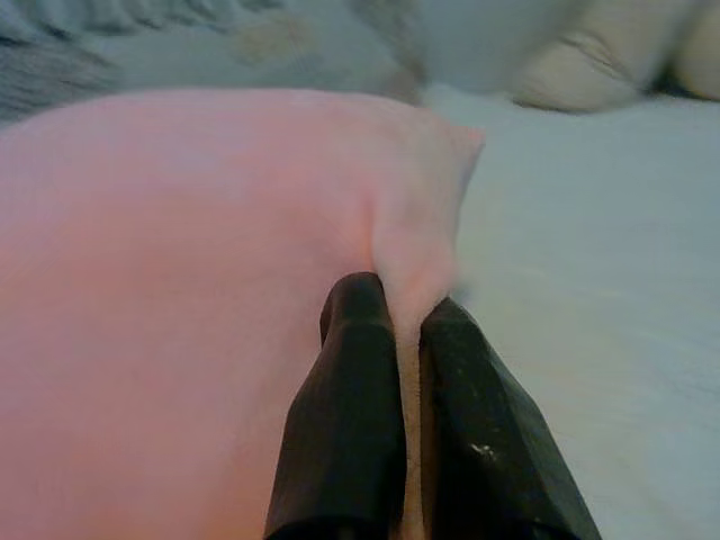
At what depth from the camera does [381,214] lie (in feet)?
0.356

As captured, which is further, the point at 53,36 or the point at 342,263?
the point at 53,36

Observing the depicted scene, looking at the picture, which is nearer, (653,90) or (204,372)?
(204,372)

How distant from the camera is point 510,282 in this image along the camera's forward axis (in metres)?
0.446

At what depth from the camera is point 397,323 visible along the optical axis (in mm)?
80

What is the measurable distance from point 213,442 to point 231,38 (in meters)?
0.532

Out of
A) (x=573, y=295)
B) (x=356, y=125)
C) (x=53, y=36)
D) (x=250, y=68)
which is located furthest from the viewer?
(x=250, y=68)

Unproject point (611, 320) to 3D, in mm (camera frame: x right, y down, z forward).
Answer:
(218, 46, 392)

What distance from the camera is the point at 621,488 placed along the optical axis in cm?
26.5

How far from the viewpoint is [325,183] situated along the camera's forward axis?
12.5cm

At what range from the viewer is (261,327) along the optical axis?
0.105m

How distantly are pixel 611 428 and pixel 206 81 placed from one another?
0.486m

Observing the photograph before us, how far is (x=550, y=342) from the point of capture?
1.219 ft

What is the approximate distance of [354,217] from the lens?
114 millimetres

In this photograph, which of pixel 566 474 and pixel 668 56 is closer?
pixel 566 474

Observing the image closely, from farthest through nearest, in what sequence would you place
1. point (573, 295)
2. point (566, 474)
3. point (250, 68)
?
1. point (250, 68)
2. point (573, 295)
3. point (566, 474)

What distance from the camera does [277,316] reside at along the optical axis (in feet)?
0.348

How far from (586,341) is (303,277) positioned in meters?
0.333

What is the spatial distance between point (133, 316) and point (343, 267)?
0.053m

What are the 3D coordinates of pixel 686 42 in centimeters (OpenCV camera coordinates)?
(59.9, -41.2, 83.0)

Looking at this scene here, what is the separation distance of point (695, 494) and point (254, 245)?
295mm

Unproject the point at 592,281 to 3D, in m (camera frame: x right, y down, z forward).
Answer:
(0.227, 0.015, 0.442)

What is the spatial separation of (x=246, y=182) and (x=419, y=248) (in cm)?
6.1
